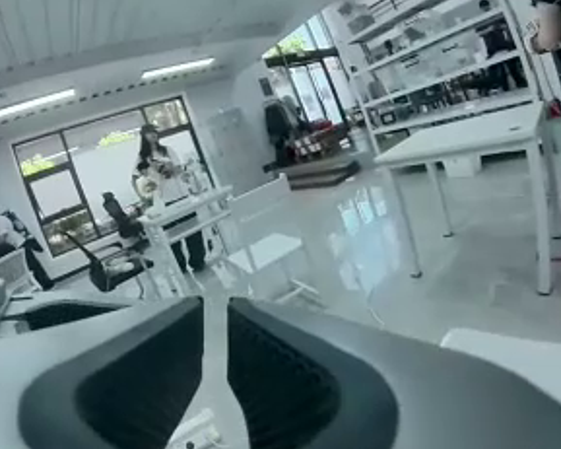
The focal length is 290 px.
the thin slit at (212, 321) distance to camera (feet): 7
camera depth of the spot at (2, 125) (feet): 10
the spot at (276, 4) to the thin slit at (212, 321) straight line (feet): 14
